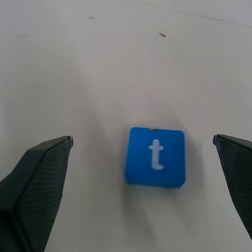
Prompt: Find the distance between the spot at pixel (118, 159) and the camera. No need to be exact. Spell it out.
Response: twelve centimetres

Prompt: the depth at the loose blue tile at (154, 156)? No need to be exact. Spell it out.
Response: eleven centimetres

Prompt: Next: the spot at pixel (163, 196) or the spot at pixel (91, 103), which is closer to the camera?
Response: the spot at pixel (163, 196)

Prompt: Let me know the depth of the spot at pixel (182, 220). No need to be exact. Spell it out.
Response: ten centimetres

Prompt: Camera-to-spot at pixel (102, 169) range? No need to be exact. Spell it out.
Response: twelve centimetres

Prompt: Not the pixel distance, the real one: how far is the spot at pixel (102, 169) from the loose blue tile at (154, 156)? No need to be exact. Spell it out.
Response: three centimetres

Prompt: Give the depth of the spot at pixel (124, 151) relative to the camera. No need to be exact. Spell it out.
Response: twelve centimetres

Prompt: What's the depth to the spot at pixel (120, 161)? No need to be exact. Spell it out.
Response: twelve centimetres

